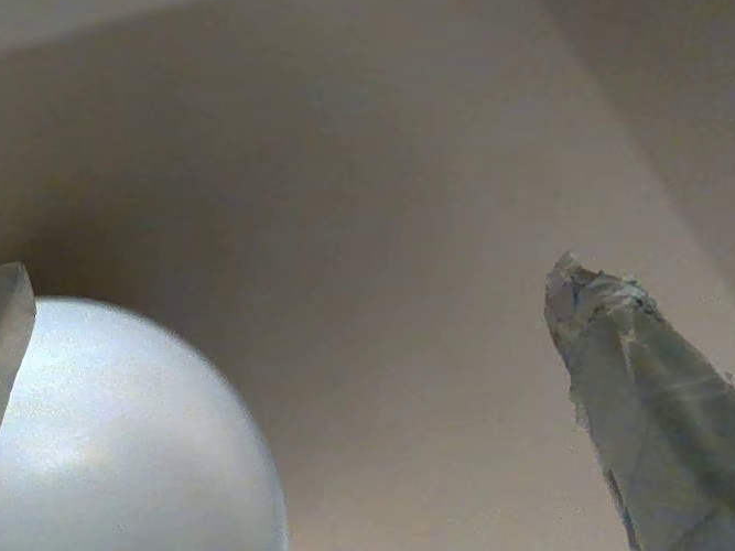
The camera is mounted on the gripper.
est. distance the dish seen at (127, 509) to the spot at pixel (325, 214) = 11.1 cm
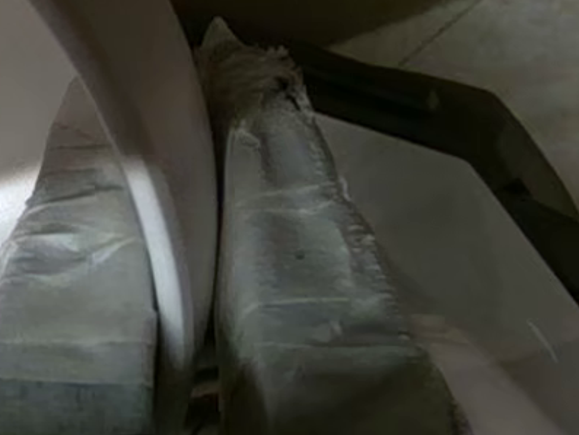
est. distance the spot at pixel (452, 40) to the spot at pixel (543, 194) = 17.7 cm
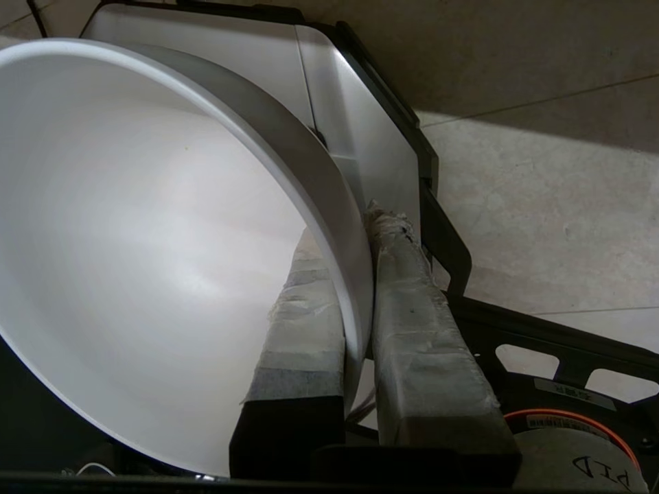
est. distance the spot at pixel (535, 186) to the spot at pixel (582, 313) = 21.8 cm
